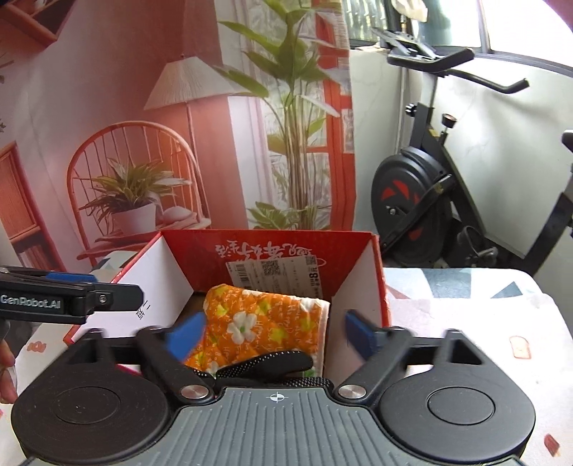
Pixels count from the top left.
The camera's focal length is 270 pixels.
So how far is the box @ [358, 247] from the surface at [484, 148]? Roughly is fine.
Best guess: 37 in.
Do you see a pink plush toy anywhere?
No.
I want to know how far the surface at [318, 150] is from the camera. Roughly is fine.
Roughly 30 in.
